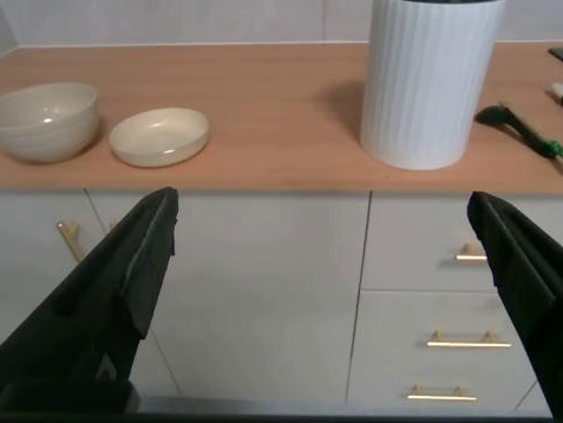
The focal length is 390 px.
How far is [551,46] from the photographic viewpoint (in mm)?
856

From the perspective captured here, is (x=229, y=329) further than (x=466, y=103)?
Yes

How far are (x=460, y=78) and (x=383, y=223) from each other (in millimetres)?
212

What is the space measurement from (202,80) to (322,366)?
63.4 cm

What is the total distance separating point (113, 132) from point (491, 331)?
2.352ft

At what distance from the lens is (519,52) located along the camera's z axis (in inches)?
32.81

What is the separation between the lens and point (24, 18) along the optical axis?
968mm

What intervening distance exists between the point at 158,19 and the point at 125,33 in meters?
0.10

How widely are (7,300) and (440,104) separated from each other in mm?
829

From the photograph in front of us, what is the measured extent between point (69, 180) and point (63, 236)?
0.427 ft

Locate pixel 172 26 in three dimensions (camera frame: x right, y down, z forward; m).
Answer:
(-0.262, -0.450, 0.954)

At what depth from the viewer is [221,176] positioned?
0.49 m

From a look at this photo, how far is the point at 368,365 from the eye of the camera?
808mm

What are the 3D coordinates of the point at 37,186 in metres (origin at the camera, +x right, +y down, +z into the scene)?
(-0.316, -0.033, 0.516)

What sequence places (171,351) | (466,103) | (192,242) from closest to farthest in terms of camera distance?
(466,103)
(192,242)
(171,351)

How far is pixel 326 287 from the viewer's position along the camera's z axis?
64.4 cm

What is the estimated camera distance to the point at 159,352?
2.836ft

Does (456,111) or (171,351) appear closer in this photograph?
(456,111)

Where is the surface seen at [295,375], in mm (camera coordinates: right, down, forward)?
(33, 363, 862)

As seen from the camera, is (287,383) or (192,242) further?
(287,383)

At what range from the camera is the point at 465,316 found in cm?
67.5

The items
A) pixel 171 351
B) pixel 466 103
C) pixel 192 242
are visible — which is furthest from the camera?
pixel 171 351

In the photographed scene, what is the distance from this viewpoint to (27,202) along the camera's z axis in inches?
22.41
